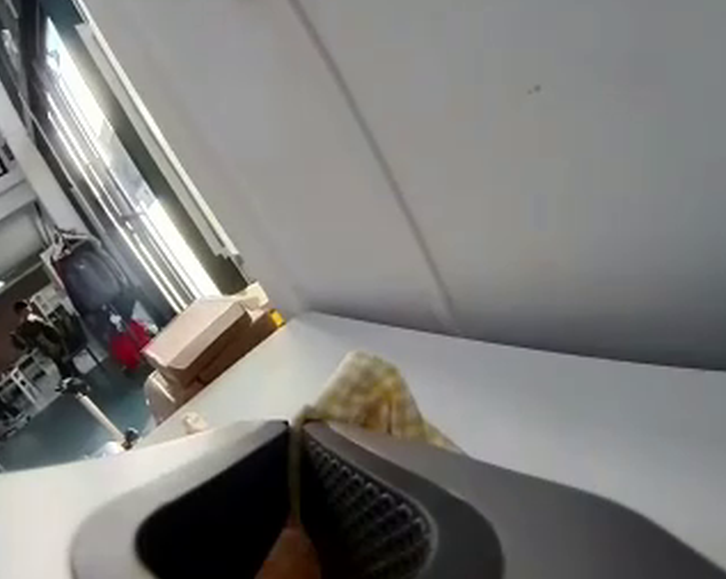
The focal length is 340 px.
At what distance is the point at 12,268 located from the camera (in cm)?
307.8

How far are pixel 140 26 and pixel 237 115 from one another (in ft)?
0.834

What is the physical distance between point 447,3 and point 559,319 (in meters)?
0.307

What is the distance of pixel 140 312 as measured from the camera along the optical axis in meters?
2.833

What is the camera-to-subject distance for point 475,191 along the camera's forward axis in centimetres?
31.8

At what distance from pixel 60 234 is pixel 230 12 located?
3.325 meters

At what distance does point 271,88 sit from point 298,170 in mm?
111

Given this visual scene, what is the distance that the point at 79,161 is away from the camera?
189.9 cm

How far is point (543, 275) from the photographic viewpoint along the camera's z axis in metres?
0.328

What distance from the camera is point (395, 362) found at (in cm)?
40.0

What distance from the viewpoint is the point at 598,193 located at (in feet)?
0.826

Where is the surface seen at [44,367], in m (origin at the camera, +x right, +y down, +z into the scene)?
(-3.970, 1.113, 3.268)

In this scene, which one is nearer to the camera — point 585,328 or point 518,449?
point 518,449

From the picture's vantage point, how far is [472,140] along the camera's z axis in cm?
28.8

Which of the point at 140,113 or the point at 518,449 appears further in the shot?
the point at 140,113

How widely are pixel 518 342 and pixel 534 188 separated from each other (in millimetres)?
185

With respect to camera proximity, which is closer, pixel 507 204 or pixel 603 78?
pixel 603 78

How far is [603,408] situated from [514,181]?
19.4 centimetres

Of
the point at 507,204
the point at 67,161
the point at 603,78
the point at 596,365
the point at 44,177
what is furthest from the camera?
the point at 44,177

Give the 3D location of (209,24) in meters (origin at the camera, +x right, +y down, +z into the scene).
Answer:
(-0.185, -0.341, 0.339)

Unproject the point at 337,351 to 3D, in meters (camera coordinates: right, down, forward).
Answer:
(-0.033, 0.085, 0.472)

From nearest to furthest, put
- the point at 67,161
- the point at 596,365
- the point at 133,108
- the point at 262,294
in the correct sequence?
1. the point at 596,365
2. the point at 262,294
3. the point at 133,108
4. the point at 67,161

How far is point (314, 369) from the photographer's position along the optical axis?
459 millimetres
